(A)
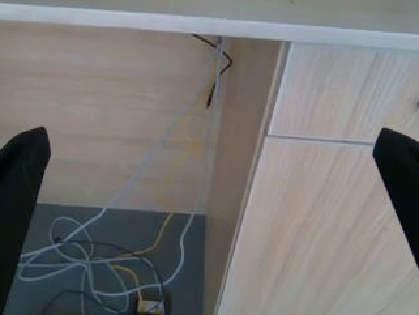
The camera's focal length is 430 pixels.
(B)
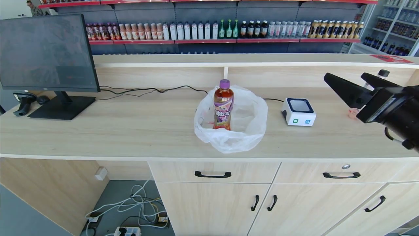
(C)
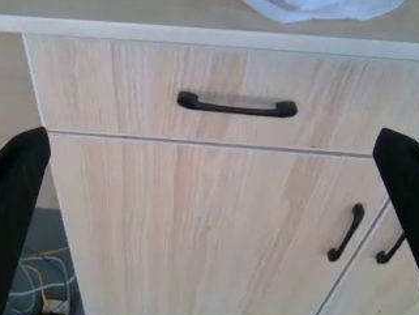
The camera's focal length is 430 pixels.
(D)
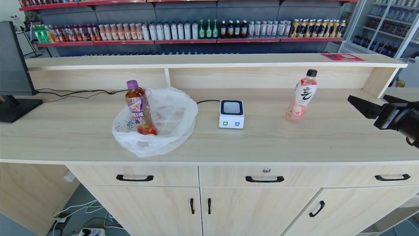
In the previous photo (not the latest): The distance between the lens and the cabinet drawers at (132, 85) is 45.7 cm.
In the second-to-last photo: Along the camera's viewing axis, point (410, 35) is 43.2 cm out.
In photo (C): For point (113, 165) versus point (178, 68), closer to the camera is point (178, 68).
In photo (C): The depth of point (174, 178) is 55.9 cm.
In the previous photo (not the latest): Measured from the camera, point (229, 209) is 60.3 cm away.
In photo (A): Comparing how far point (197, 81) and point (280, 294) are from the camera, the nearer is point (280, 294).
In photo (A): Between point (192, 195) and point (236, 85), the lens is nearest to point (236, 85).
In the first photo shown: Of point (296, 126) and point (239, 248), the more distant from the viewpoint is point (239, 248).
